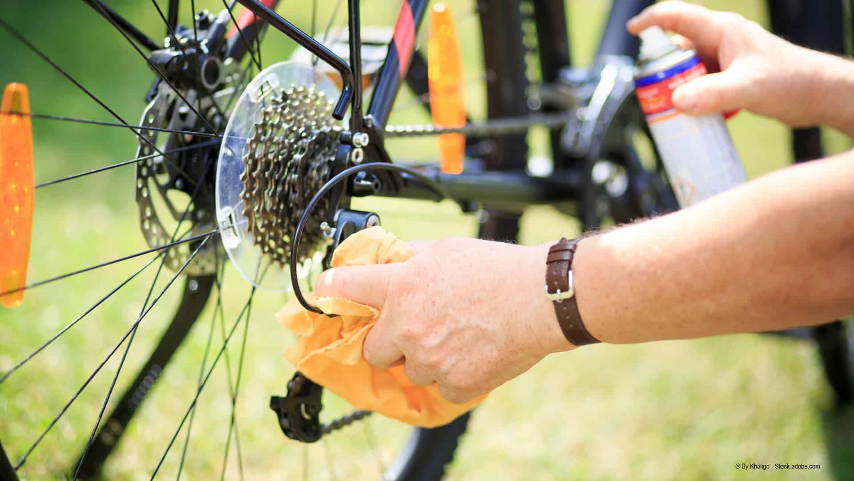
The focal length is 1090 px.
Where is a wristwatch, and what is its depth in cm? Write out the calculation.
Pixel: (565, 292)
Edge pixels: (555, 244), (576, 345)
Apparent size = √((576 - 555)² + (345 - 244)²) = 103 px
True size ≈ 6.3 cm
Depth = focal length × true size / apparent size = 1090 × 6.3 / 103 = 66.7 cm
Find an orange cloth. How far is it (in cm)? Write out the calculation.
Pixel: (347, 340)
Edge pixels: (335, 251), (405, 422)
Apparent size = √((405 - 335)² + (422 - 251)²) = 185 px
True size ≈ 12.6 cm
Depth = focal length × true size / apparent size = 1090 × 12.6 / 185 = 74.2 cm
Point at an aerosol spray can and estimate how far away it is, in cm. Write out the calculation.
Pixel: (679, 131)
Edge pixels: (645, 30), (713, 194)
Apparent size = √((713 - 645)² + (194 - 30)²) = 178 px
True size ≈ 14.0 cm
Depth = focal length × true size / apparent size = 1090 × 14.0 / 178 = 85.7 cm
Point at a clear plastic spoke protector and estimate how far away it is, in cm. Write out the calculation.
Pixel: (235, 167)
Edge pixels: (248, 280), (271, 66)
Apparent size = √((271 - 248)² + (280 - 66)²) = 215 px
True size ≈ 14.7 cm
Depth = focal length × true size / apparent size = 1090 × 14.7 / 215 = 74.5 cm
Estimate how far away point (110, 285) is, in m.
1.387
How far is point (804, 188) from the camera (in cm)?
61.0
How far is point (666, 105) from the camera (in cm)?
85.7
